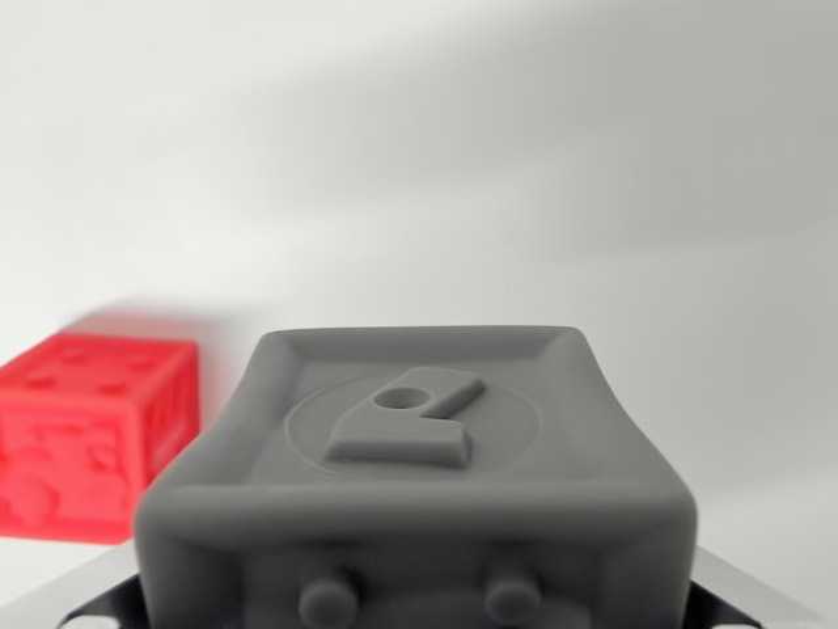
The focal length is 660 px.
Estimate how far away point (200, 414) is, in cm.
26.4
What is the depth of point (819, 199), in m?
0.239
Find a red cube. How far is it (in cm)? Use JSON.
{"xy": [97, 409], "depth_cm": 20.9}
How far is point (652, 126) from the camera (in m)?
0.232
